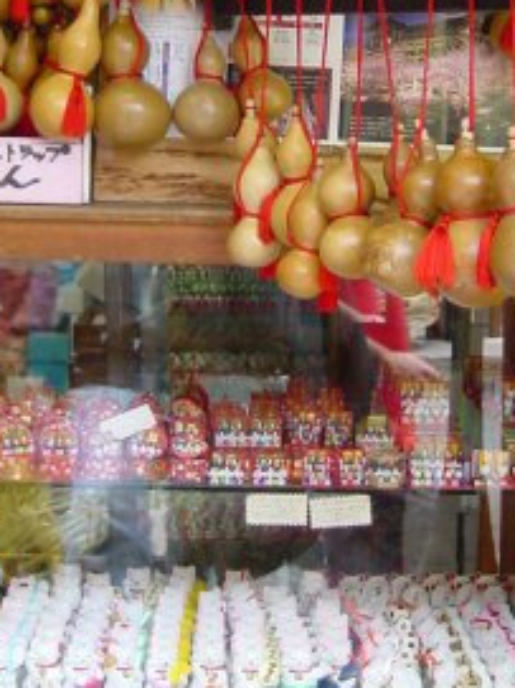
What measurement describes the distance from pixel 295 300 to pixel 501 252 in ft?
2.94

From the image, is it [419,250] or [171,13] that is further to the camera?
[171,13]

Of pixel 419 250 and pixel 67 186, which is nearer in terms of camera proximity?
pixel 419 250

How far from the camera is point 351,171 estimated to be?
1.90 m

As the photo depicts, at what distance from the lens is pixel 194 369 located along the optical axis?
2.60 m

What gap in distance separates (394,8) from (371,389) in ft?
2.60

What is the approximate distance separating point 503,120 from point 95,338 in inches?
28.6

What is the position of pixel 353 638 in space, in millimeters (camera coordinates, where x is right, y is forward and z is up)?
(150, 2580, -452)

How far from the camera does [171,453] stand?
2576mm

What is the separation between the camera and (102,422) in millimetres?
2605

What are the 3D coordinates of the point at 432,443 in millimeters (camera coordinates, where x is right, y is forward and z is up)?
(267, 2526, -151)

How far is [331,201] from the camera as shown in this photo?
1.91m

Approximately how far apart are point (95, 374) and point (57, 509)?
22cm

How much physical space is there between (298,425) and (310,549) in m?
0.21

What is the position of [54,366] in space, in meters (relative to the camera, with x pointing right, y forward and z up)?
(-0.31, 2.61, -0.03)

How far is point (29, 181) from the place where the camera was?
2.31m

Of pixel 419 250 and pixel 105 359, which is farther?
pixel 105 359

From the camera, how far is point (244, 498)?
2.59m

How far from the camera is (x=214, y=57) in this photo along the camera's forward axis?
2252mm

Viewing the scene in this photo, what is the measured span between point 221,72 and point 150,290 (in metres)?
0.39

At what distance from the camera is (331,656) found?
251 centimetres
